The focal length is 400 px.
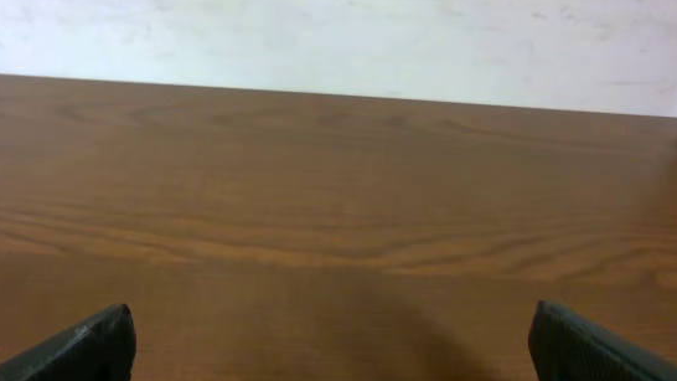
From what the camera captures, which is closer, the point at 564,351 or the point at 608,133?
the point at 564,351

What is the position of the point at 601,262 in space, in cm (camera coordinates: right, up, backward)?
(22.3, -6.1, -34.3)

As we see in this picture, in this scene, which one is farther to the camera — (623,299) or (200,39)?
(200,39)

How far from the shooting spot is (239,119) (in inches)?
20.17

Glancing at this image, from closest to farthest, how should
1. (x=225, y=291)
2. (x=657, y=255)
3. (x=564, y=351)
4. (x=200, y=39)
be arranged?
1. (x=564, y=351)
2. (x=225, y=291)
3. (x=657, y=255)
4. (x=200, y=39)

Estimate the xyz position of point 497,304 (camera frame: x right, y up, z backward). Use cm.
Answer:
(11.7, -8.4, -29.8)

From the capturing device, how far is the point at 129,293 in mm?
280

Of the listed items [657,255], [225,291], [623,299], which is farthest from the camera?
[657,255]

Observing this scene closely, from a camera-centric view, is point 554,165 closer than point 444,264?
No

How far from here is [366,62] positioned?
1.876ft

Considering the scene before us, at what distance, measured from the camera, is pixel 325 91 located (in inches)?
23.47

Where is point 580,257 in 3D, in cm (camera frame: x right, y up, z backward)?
(20.7, -5.7, -34.7)

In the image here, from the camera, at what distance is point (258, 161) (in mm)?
435

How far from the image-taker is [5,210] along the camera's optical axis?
34.0cm

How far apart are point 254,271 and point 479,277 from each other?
175 mm

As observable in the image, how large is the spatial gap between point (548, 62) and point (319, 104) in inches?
13.05

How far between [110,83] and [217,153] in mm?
264

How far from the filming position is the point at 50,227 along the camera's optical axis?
0.327 m

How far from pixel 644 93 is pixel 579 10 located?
177mm

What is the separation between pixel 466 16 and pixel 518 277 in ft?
1.217

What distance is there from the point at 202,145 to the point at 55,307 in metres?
0.231

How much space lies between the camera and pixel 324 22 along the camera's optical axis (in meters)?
0.541

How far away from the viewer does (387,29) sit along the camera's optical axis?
54.6 centimetres
